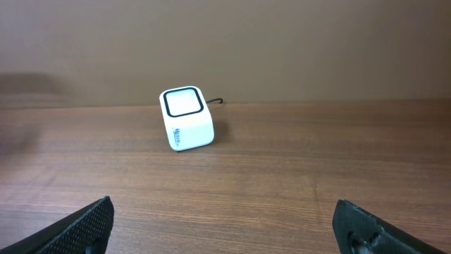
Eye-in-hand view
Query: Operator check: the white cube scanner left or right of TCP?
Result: left
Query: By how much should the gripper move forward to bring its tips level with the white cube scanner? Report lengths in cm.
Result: 32.8
